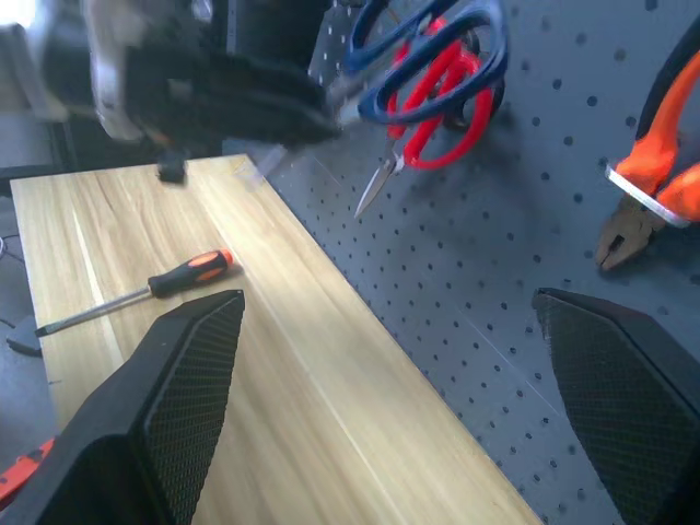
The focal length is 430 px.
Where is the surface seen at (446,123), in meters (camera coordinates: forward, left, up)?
(0.297, -0.071, 0.097)

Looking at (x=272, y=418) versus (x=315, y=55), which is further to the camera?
(x=315, y=55)

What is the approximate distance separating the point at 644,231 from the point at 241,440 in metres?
0.301

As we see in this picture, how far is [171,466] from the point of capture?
6.4 centimetres

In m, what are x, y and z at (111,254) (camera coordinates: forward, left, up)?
(0.434, 0.238, 0.008)

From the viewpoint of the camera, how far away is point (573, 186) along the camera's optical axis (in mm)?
247

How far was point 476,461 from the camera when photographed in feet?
1.156

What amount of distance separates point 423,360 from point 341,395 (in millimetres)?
82

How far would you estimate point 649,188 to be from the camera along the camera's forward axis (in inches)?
7.86

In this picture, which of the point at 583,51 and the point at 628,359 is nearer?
the point at 628,359

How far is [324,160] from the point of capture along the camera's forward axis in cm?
45.7

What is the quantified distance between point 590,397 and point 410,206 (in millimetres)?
288

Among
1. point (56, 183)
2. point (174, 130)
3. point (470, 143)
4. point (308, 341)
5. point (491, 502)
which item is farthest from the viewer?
point (56, 183)

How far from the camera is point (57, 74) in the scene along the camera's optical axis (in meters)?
0.193

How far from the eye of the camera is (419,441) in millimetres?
356

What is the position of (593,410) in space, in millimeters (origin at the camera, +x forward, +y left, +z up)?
(80, -47, -28)

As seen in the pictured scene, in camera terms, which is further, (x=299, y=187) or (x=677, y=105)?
(x=299, y=187)

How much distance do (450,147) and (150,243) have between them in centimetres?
32.5

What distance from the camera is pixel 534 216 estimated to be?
10.66 inches

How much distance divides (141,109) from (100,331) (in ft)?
0.795

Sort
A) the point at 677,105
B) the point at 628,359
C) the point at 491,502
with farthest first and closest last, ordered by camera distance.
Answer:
the point at 491,502, the point at 677,105, the point at 628,359

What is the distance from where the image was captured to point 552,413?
298mm

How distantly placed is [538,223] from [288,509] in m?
0.259
